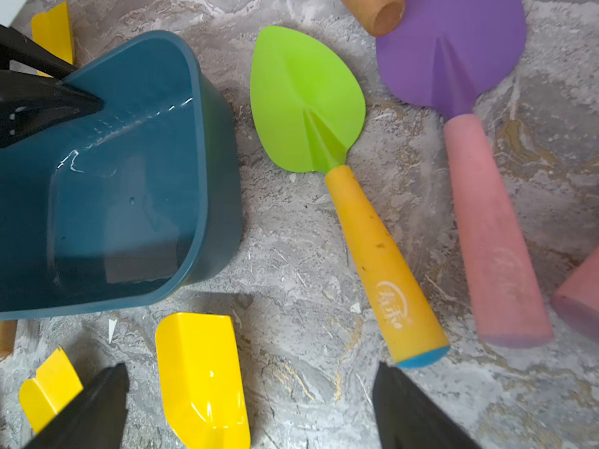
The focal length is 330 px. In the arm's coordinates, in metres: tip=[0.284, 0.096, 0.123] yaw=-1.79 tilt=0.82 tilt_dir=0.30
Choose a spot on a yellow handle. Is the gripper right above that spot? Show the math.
Yellow handle: at (385, 269)
Spot straight below the gripper: (346, 330)
Offset right in the picture ≈ 0.029 m
Offset up in the picture ≈ 0.033 m
Picture right, in the arm's axes = (cos(yaw), sin(yaw)) = (cos(-1.79), sin(-1.79)) = (-0.217, -0.976)
Picture up, in the arm's axes = (-sin(yaw), cos(yaw)) = (0.976, -0.217)
Move = offset right * picture right + offset up * picture up = 0.029 * (-0.217, -0.976) + 0.033 * (0.976, -0.217) = (0.026, -0.035) m
Target = tip + move = (0.284, 0.096) + (0.026, -0.035) = (0.310, 0.061) m
Distance to move = sqrt(0.026^2 + (-0.035)^2) = 0.044 m
Lined up (within 0.02 m)? 0.044 >= 0.02, so no
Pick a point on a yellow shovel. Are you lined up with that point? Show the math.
Yellow shovel: at (201, 381)
Spot straight below the gripper: (346, 330)
Offset right in the picture ≈ -0.099 m
Offset up in the picture ≈ -0.036 m
Picture right, in the arm's axes = (cos(yaw), sin(yaw)) = (cos(-1.79), sin(-1.79)) = (-0.217, -0.976)
Picture up, in the arm's axes = (-sin(yaw), cos(yaw)) = (0.976, -0.217)
Move = offset right * picture right + offset up * picture up = -0.099 * (-0.217, -0.976) + (-0.036) * (0.976, -0.217) = (-0.014, 0.104) m
Target = tip + move = (0.284, 0.096) + (-0.014, 0.104) = (0.270, 0.200) m
Distance to move = sqrt((-0.014)^2 + 0.104^2) = 0.105 m
Lined up (within 0.02 m)? 0.105 >= 0.02, so no
